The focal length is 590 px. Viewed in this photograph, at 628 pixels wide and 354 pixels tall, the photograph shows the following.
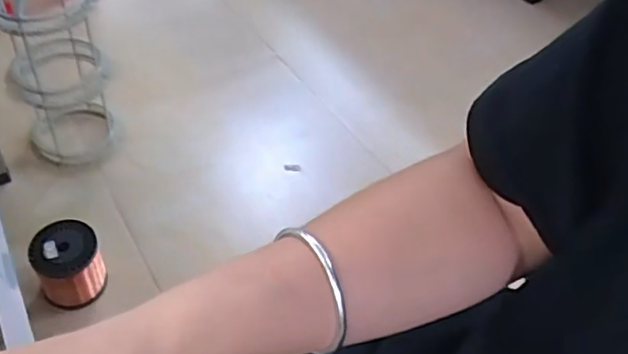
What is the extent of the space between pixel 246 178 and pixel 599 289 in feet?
3.665

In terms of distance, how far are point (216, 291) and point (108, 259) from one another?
0.980 m

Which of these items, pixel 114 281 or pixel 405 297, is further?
pixel 114 281

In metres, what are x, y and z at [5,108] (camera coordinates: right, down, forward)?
(-0.771, -0.172, 1.369)

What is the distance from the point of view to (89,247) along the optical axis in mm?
1077

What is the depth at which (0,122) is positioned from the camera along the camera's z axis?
4.548 ft

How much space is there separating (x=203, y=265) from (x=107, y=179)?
1.151ft

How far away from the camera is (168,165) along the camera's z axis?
1.346m

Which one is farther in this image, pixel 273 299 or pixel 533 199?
pixel 533 199

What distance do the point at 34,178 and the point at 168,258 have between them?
1.446ft

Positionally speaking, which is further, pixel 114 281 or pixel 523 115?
pixel 114 281

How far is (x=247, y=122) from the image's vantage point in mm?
1422

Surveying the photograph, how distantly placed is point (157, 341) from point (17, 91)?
4.089 ft

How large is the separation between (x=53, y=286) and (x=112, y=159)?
431mm

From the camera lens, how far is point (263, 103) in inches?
58.28

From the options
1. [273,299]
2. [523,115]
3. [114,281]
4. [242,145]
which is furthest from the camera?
[242,145]

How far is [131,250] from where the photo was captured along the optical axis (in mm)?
1184

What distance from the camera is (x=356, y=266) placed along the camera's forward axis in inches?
11.66

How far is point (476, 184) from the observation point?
323mm

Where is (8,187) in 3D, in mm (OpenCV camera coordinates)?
(-743, 25, 1337)

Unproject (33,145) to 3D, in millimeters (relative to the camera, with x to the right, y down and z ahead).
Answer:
(-699, -79, 1375)

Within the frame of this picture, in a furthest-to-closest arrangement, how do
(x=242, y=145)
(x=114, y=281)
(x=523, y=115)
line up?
(x=242, y=145)
(x=114, y=281)
(x=523, y=115)

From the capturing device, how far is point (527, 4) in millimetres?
1798
